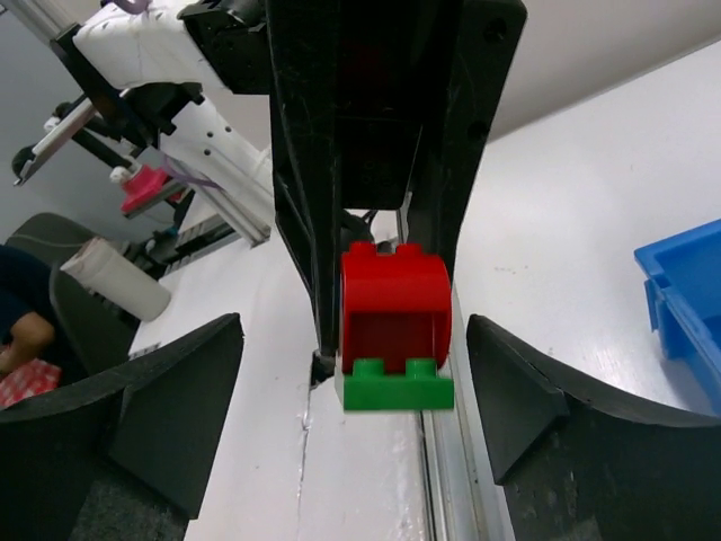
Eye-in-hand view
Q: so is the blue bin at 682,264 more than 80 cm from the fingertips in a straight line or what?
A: No
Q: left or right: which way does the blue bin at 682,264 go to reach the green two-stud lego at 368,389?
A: left
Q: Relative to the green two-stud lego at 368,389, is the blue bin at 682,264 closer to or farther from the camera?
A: farther
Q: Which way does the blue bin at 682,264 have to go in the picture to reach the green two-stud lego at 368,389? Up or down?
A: down
